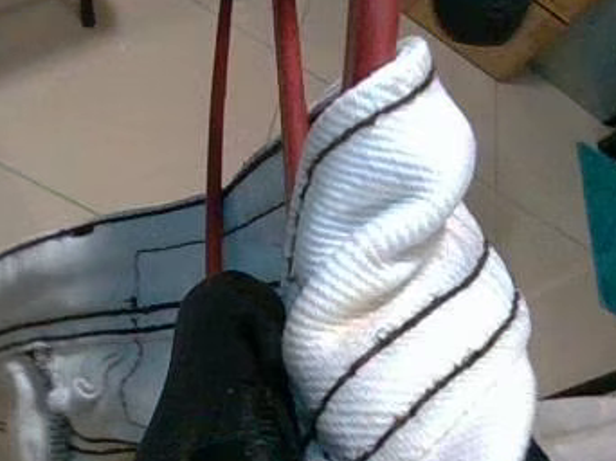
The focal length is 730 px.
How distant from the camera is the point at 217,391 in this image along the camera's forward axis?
0.063m

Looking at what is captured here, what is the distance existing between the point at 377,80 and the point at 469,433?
0.029 m

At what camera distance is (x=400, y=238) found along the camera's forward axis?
0.194 ft

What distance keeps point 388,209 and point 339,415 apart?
0.68 inches

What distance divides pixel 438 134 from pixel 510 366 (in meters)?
0.020

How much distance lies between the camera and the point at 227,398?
62mm

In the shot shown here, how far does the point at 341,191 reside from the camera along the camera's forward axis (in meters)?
0.062

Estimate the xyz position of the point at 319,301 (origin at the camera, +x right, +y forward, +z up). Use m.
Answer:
(0.001, 0.061, -0.006)

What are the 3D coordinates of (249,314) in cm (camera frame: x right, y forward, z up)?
(-0.6, 7.2, -0.8)

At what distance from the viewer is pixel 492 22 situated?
0.353ft

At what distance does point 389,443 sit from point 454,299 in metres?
0.013

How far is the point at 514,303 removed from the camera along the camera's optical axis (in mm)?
65

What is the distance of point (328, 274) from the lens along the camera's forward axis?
0.061m

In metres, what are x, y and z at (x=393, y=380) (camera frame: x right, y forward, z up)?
(0.007, 0.059, -0.012)

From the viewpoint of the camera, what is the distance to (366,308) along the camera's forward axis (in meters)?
0.061

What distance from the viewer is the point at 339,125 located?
0.200 feet
